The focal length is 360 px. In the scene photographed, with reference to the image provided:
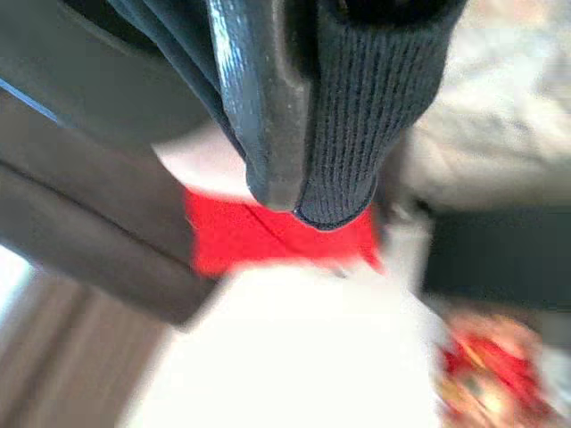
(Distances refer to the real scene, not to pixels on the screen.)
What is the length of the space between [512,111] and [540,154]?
205mm

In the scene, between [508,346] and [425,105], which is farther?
[508,346]

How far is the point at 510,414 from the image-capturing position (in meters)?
0.96

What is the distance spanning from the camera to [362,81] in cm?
6.9

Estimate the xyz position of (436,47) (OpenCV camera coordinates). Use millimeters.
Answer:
(29, -32, 68)

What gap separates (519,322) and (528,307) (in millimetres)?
104

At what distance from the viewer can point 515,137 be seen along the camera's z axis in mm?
1053

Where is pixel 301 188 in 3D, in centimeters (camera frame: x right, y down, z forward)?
(0.4, -0.7, 8.4)

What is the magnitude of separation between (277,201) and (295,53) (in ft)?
0.12

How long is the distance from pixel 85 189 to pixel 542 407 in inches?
55.08

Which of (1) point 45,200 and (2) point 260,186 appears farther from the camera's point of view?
(1) point 45,200

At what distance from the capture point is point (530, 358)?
0.97 metres

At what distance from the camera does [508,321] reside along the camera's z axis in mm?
1031

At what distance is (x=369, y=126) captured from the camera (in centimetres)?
6.6

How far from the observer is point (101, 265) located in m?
0.99

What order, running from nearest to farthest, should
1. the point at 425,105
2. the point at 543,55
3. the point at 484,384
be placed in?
the point at 425,105 → the point at 543,55 → the point at 484,384

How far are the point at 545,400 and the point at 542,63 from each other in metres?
0.93

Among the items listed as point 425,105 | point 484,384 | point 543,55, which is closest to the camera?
point 425,105

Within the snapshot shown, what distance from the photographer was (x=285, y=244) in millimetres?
881

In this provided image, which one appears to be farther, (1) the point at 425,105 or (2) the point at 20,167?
(2) the point at 20,167

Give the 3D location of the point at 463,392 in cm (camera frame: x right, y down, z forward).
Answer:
(52.8, 52.5, 105.7)

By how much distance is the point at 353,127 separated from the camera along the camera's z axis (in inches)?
2.60
